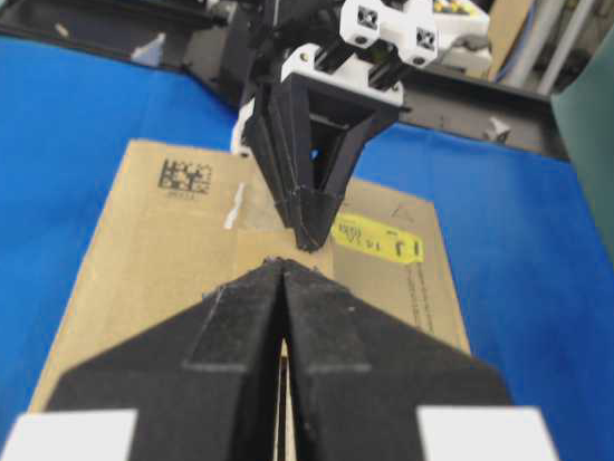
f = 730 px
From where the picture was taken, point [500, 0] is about 2.666 m away.
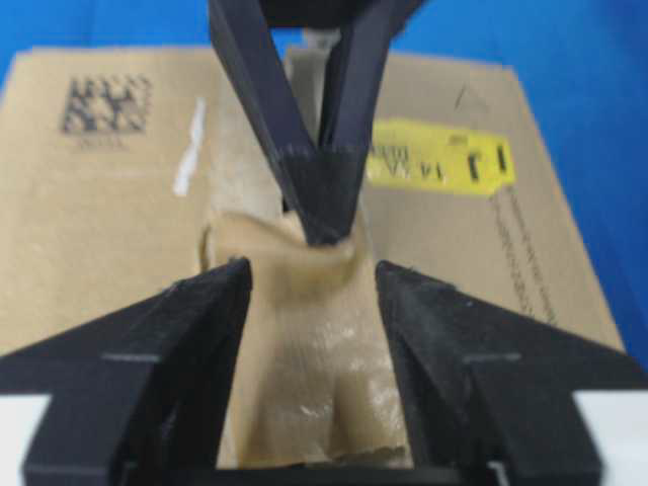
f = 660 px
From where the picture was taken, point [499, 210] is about 0.229 m away.
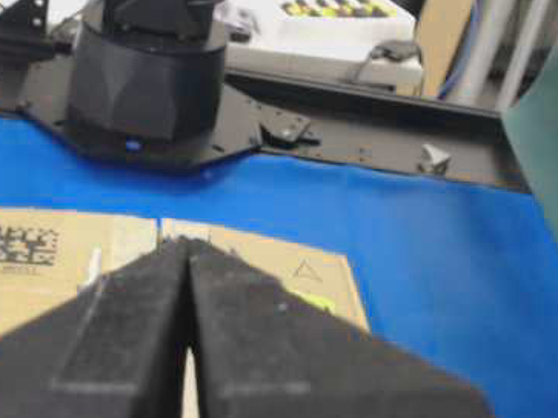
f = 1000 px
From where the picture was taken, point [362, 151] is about 0.905 m away.
